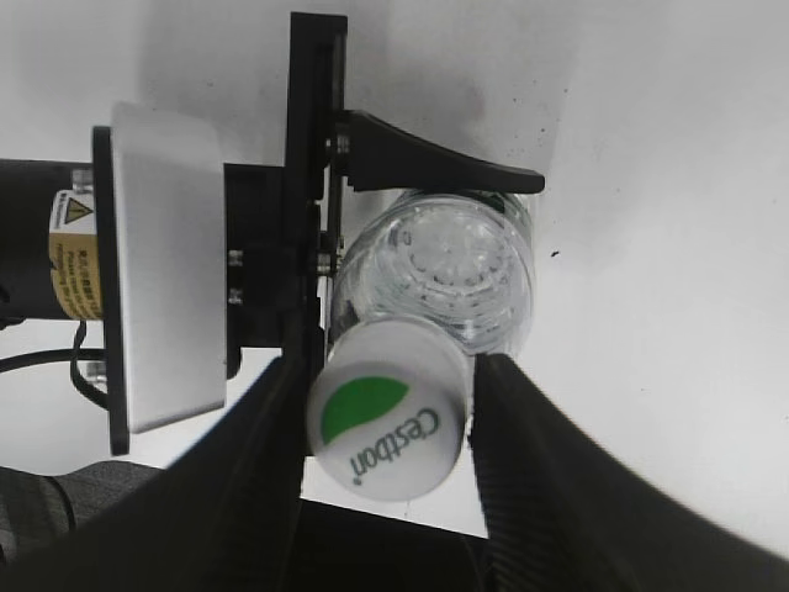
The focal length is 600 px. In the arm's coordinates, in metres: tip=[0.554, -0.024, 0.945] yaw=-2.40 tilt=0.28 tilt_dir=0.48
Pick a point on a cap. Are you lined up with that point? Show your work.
Cap: at (388, 426)
Spot straight below the gripper: (391, 400)
Error right in the picture ≈ 0.001 m
Error up in the picture ≈ 0.000 m
Picture right, in the arm's axes = (cos(yaw), sin(yaw)) = (cos(-2.40), sin(-2.40)) = (-0.737, -0.675)
Picture up, in the arm's axes = (-sin(yaw), cos(yaw)) = (0.675, -0.737)
Move = error right × picture right + error up × picture up = 0.001 × (-0.737, -0.675) + 0.000 × (0.675, -0.737) = (-0.001, -0.001) m
Target = tip + move = (0.554, -0.024) + (-0.001, -0.001) = (0.553, -0.025) m
Distance to move = √((-0.001)² + (-0.001)²) = 0.001 m
Lined up (within 0.02 m)? 0.001 < 0.02, so yes
